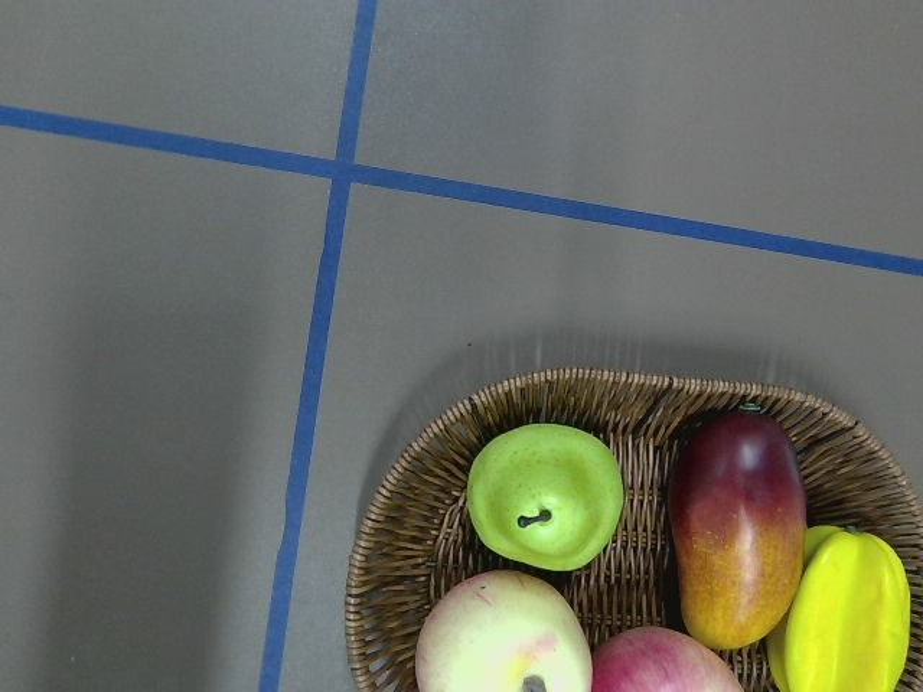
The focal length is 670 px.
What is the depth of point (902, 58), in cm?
40.2
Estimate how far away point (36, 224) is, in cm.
33.6
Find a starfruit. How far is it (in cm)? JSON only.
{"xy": [847, 610], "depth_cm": 32.8}
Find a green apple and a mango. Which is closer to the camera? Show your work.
Green apple: pixel (547, 495), depth: about 28.5 cm
Mango: pixel (736, 526), depth: about 32.3 cm
Comparison: 28.5 < 32.3
Answer: green apple
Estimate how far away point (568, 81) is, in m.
0.374
